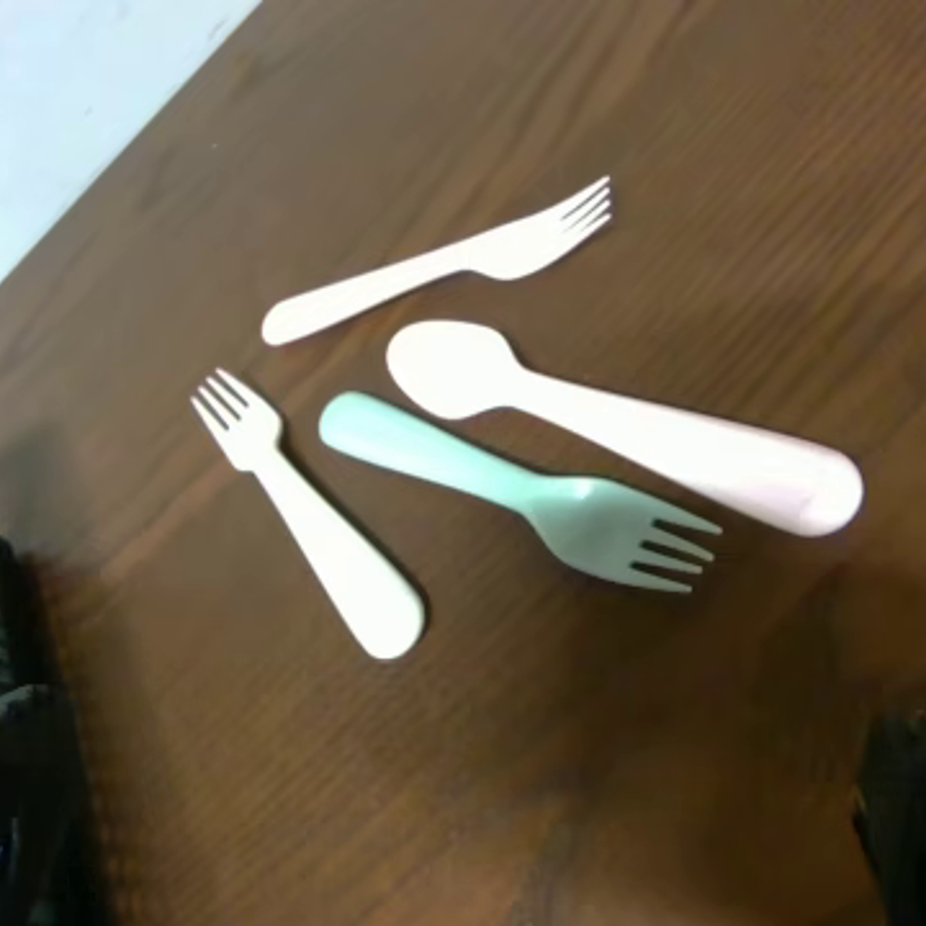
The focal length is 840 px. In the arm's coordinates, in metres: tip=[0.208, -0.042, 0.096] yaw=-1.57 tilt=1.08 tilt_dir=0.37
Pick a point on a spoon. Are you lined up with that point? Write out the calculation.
Spoon: pixel (639, 441)
Going straight down, the gripper lands at: (757, 853)
Offset right in the picture ≈ -0.015 m
Offset up in the picture ≈ 0.105 m
Picture right, in the arm's axes = (cos(yaw), sin(yaw)) = (cos(-1.57), sin(-1.57)) = (0.001, -1.000)
Picture up, in the arm's axes = (-sin(yaw), cos(yaw)) = (1.000, 0.001)
Move = offset right * picture right + offset up * picture up = -0.015 * (0.001, -1.000) + 0.105 * (1.000, 0.001) = (0.105, 0.015) m
New position = tip + move = (0.208, -0.042) + (0.105, 0.015) = (0.313, -0.027) m
Distance to move = sqrt(0.105^2 + 0.015^2) = 0.106 m
Lined up (within 0.02 m)? 0.106 >= 0.02, so no
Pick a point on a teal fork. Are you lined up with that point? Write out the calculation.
Teal fork: pixel (510, 484)
Going straight down, the gripper lands at: (757, 853)
Offset right in the picture ≈ -0.056 m
Offset up in the picture ≈ 0.103 m
Picture right, in the arm's axes = (cos(yaw), sin(yaw)) = (cos(-1.57), sin(-1.57)) = (0.001, -1.000)
Picture up, in the arm's axes = (-sin(yaw), cos(yaw)) = (1.000, 0.001)
Move = offset right * picture right + offset up * picture up = -0.056 * (0.001, -1.000) + 0.103 * (1.000, 0.001) = (0.103, 0.056) m
New position = tip + move = (0.208, -0.042) + (0.103, 0.056) = (0.311, 0.014) m
Distance to move = sqrt(0.103^2 + 0.056^2) = 0.117 m
Lined up (within 0.02 m)? 0.117 >= 0.02, so no
